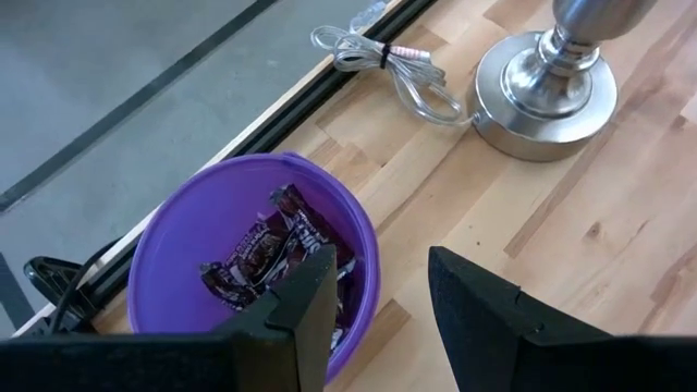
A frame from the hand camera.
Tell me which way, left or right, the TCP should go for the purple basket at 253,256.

Should be left.

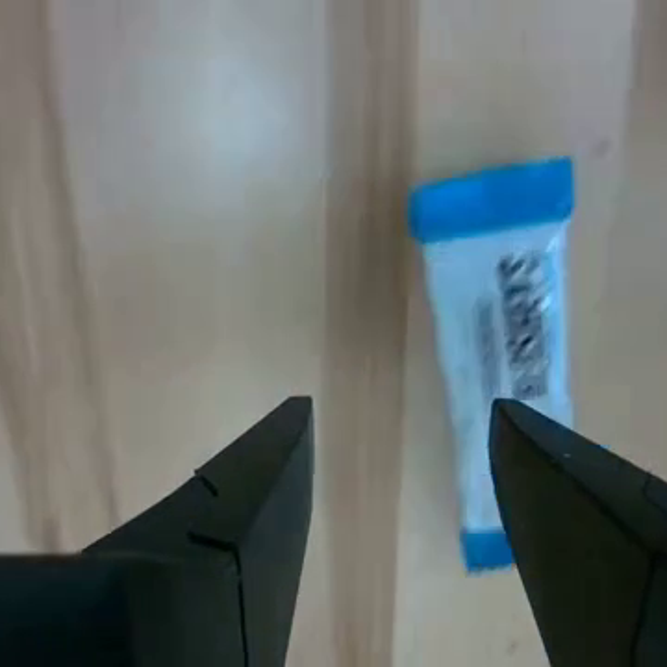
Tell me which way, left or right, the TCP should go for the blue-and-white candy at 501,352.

Should be right.

